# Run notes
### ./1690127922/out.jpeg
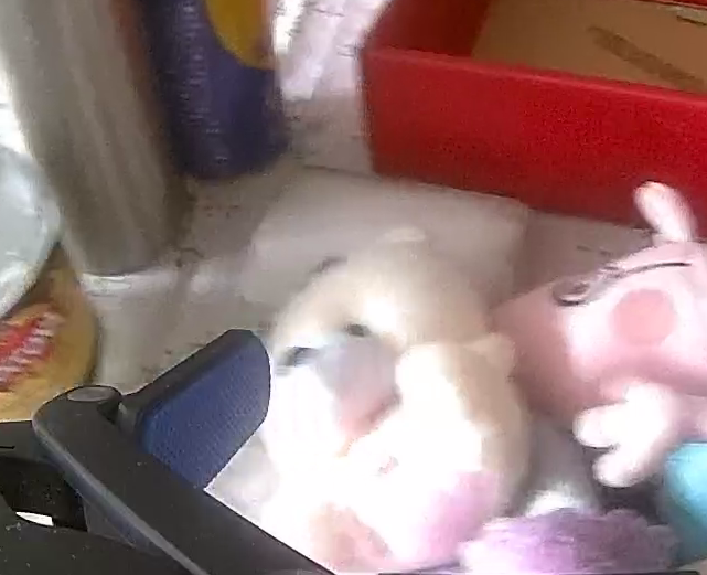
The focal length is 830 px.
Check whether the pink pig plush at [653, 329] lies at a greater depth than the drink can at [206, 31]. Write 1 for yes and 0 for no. 0
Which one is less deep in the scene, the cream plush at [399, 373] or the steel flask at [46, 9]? the cream plush
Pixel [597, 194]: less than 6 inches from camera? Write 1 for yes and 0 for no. 0
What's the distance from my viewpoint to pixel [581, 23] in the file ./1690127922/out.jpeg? 15.9 inches
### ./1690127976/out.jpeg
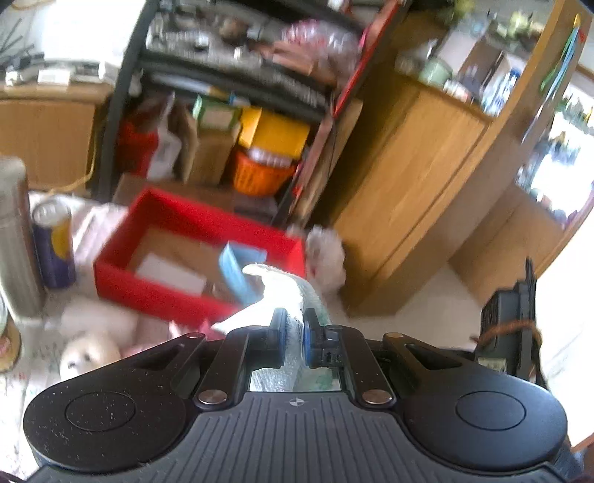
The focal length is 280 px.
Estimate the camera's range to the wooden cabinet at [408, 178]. 30.3 inches
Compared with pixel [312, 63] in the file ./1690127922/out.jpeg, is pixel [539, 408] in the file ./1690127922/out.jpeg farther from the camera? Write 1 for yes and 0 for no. 0
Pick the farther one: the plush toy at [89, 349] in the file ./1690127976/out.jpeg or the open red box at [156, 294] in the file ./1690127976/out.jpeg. the open red box
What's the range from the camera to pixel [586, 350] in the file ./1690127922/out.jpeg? 8.6 inches
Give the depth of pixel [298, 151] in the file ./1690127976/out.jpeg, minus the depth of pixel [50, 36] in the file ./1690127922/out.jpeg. 23.2 inches
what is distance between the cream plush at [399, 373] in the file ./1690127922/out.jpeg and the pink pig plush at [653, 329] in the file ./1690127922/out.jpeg 2.8 inches
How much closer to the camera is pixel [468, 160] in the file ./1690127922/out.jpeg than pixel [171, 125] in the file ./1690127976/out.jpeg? 15.7 inches
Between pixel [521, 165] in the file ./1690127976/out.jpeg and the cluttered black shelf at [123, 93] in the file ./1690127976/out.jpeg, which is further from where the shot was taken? pixel [521, 165] in the file ./1690127976/out.jpeg
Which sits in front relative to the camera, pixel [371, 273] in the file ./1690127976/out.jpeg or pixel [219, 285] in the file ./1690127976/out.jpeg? pixel [219, 285] in the file ./1690127976/out.jpeg
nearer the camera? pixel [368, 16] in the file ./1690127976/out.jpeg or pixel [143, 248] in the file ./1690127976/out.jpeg pixel [143, 248] in the file ./1690127976/out.jpeg
